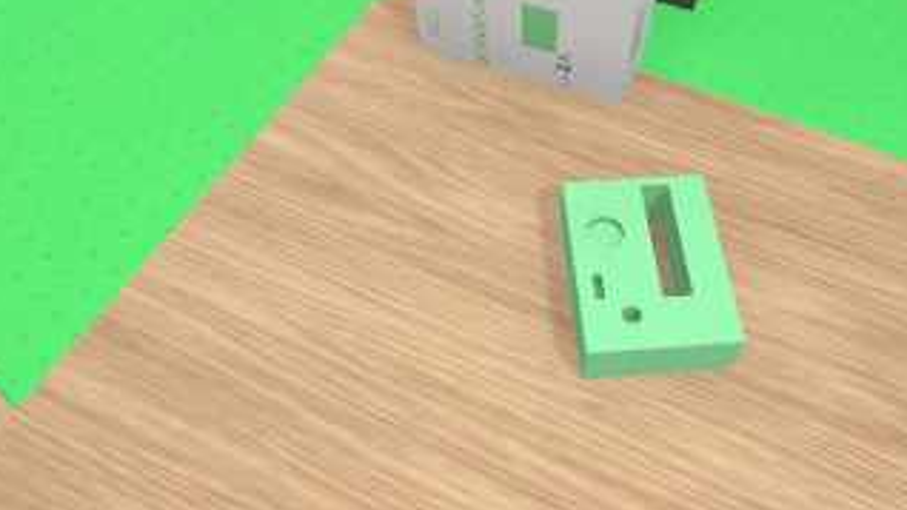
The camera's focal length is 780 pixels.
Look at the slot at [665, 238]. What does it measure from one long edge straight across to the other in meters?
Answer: 0.015
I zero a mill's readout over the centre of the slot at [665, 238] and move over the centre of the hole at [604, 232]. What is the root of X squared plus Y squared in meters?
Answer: 0.030
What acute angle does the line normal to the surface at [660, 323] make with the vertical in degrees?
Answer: 0
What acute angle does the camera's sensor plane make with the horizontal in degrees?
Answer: 34
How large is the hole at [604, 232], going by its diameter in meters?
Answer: 0.019
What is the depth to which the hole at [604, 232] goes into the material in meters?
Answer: 0.005
